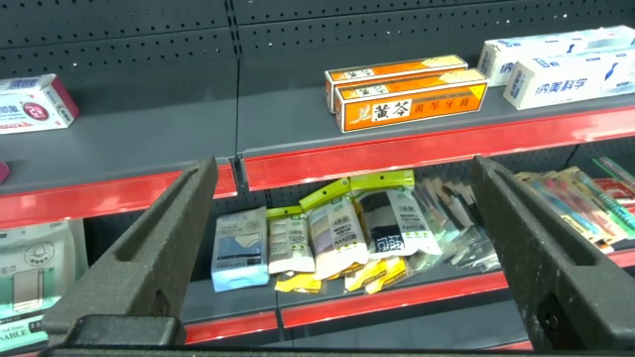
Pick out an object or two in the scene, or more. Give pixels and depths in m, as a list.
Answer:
- white toothpaste box (29,102): 0.419 m

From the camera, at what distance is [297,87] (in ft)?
1.653

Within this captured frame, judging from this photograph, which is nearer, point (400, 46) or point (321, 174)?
point (321, 174)

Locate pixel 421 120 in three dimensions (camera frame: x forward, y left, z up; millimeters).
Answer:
(429, -135, 76)

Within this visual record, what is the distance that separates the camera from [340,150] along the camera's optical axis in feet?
1.354

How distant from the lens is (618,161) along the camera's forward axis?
0.908 meters

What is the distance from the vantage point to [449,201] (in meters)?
0.961

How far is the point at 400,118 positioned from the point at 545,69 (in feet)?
0.603

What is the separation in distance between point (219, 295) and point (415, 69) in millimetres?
623

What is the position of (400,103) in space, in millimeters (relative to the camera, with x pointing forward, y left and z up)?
(413, -104, 94)

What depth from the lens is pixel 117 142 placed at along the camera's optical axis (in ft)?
1.401

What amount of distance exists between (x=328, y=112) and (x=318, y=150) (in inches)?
2.86

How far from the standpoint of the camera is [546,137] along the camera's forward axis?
0.436m

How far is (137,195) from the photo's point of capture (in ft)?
1.257

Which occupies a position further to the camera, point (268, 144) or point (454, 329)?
point (454, 329)

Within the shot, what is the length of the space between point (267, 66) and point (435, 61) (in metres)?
0.272

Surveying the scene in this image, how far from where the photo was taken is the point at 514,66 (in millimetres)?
455

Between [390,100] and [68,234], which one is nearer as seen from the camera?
[390,100]
